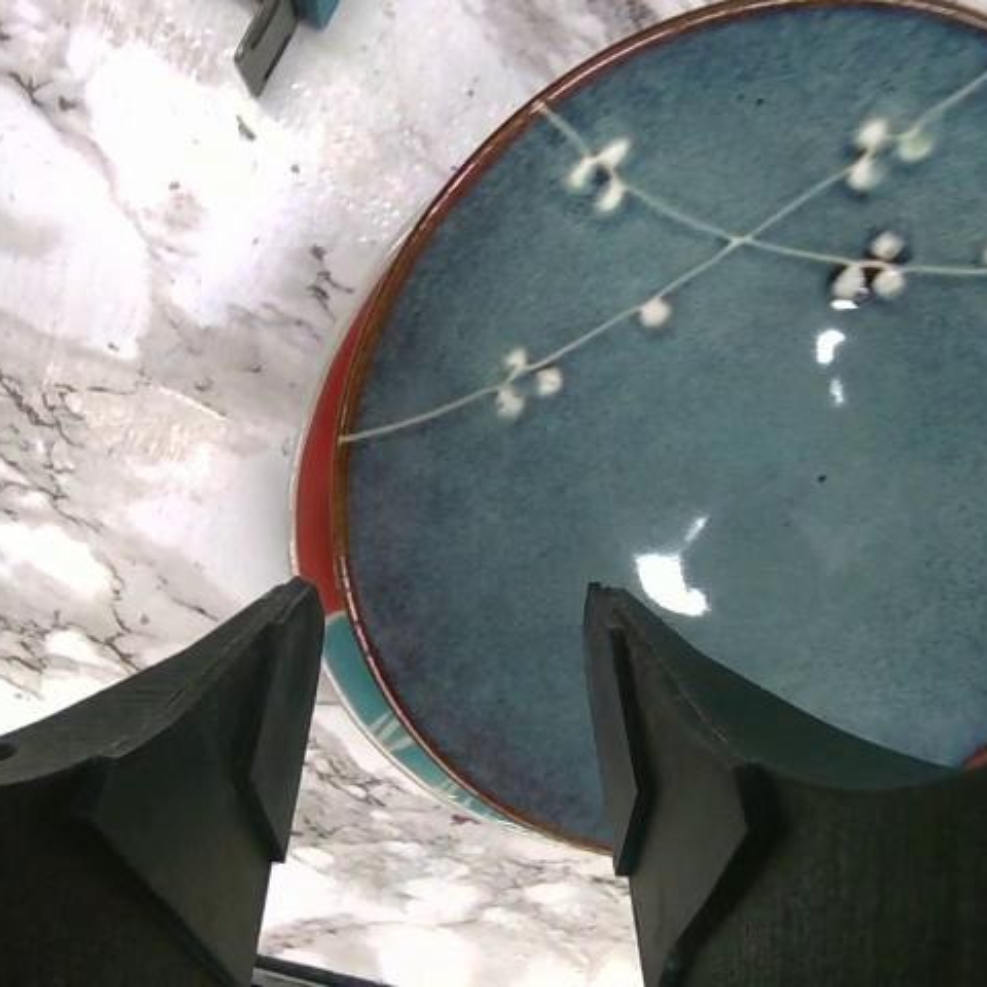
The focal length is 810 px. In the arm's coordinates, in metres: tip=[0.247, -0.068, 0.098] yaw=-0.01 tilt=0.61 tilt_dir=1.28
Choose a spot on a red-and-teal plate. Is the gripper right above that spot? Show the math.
Red-and-teal plate: pixel (319, 560)
Where the gripper would land: (426, 537)
Gap right in the image ≈ -0.025 m
Gap up in the image ≈ -0.007 m
Image right, in the arm's axes = (cos(yaw), sin(yaw)) = (cos(-0.01), sin(-0.01)) = (1.000, -0.010)
Image up, in the arm's axes = (-sin(yaw), cos(yaw)) = (0.010, 1.000)
Move = gap right × image right + gap up × image up = -0.025 × (1.000, -0.010) + (-0.007) × (0.010, 1.000) = (-0.025, -0.007) m
Target = tip + move = (0.247, -0.068) + (-0.025, -0.007) = (0.222, -0.075) m
Length of the move = √((-0.025)² + (-0.007)²) = 0.026 m
Lined up (within 0.02 m)? 0.026 ≥ 0.02, so no
